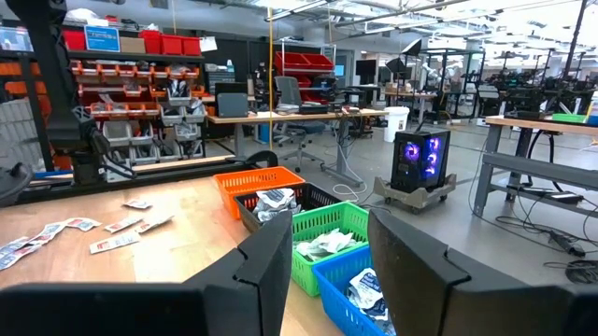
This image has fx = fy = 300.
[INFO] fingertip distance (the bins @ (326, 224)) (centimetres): 36.4
